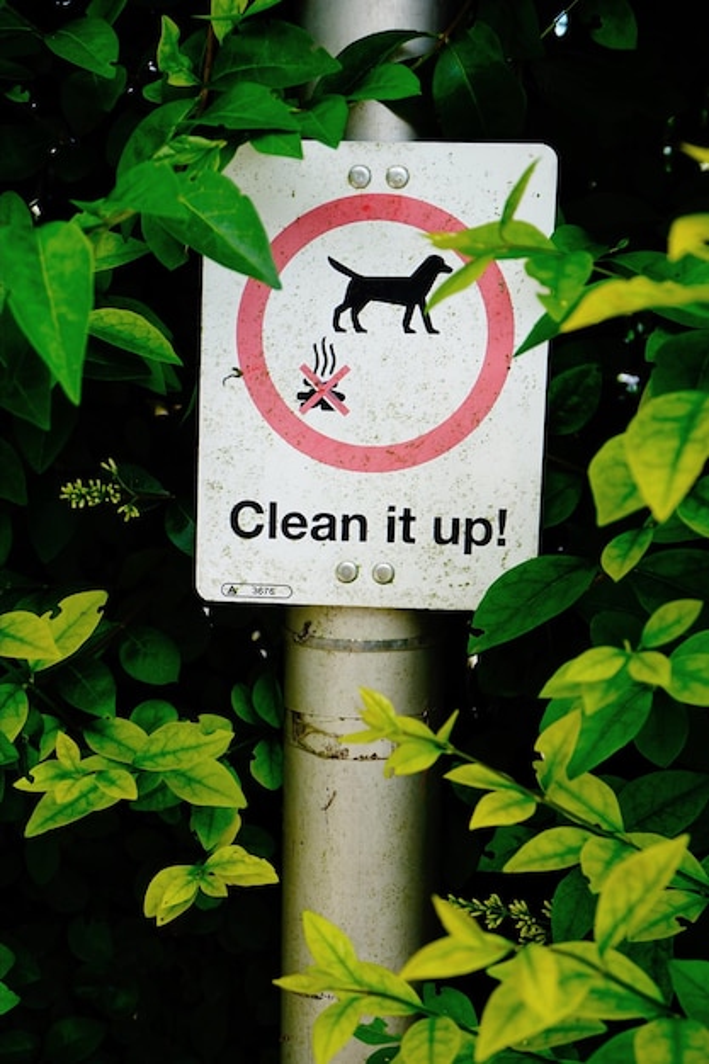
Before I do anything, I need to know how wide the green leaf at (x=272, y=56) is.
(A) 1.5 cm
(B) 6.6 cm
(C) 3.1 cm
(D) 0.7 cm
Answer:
(C)
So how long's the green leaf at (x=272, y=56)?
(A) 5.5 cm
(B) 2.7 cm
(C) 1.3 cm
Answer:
(A)
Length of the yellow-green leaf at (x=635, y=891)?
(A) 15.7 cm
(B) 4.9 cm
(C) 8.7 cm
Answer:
(B)
